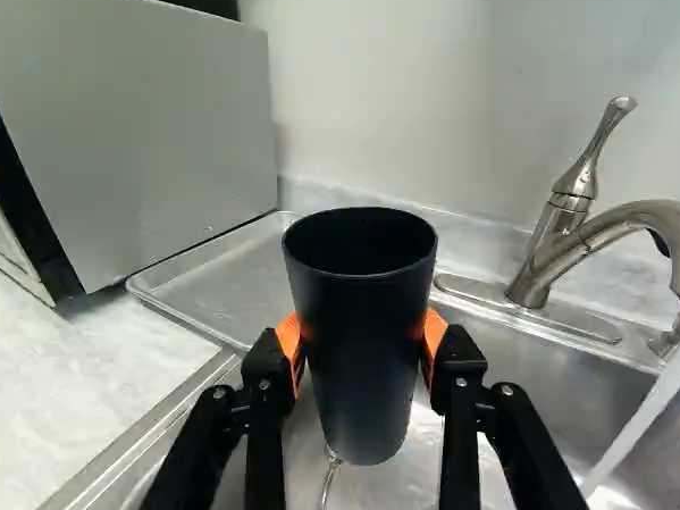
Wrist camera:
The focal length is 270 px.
I want to know how far the metal tray seen at x=232, y=282 is from the camera. Give it in cm. Leave out the unit. -> 41.5
Which one is less deep in the scene, the spot at x=242, y=199 or the faucet seen at x=668, y=226? -> faucet seen at x=668, y=226
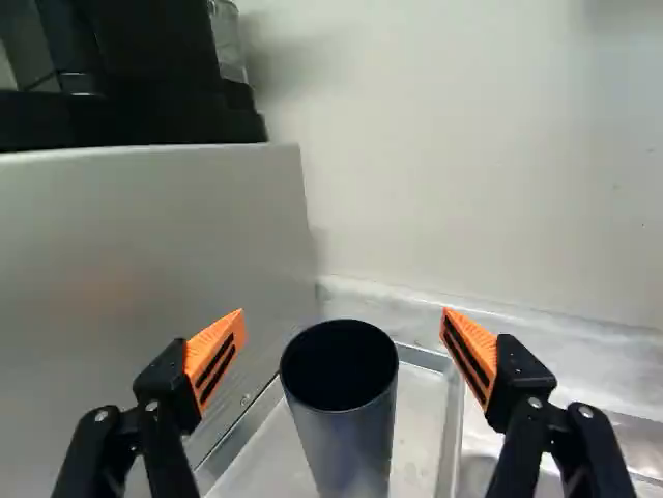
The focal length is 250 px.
I want to know how far the tray seen at x=420, y=414 is from the camera. Give it in cm. Leave out the unit. -> 31.2
Which one is less deep in the scene, the dark cup seen at x=350, y=436 or the spot at x=167, y=399? -> spot at x=167, y=399
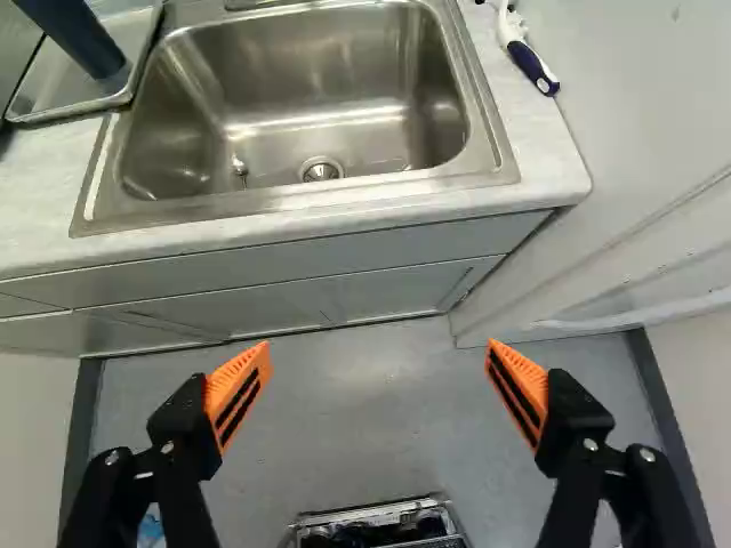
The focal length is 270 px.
I want to know how far the sink seen at x=308, y=70 is from the camera. Give it in cm. Leave out the unit. -> 59.7
Which one is less deep in the scene, the spot at x=407, y=115 or the spot at x=402, y=325? -> spot at x=407, y=115
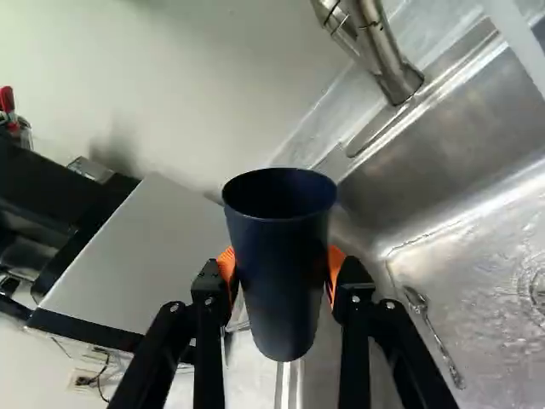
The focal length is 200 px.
I want to know how far the metal spoon seen at x=440, y=340 is from the camera. Give it in cm. Leave out the unit. -> 31.5
Which one is less deep in the scene, the spot at x=252, y=145 or the spot at x=467, y=59? -> spot at x=467, y=59
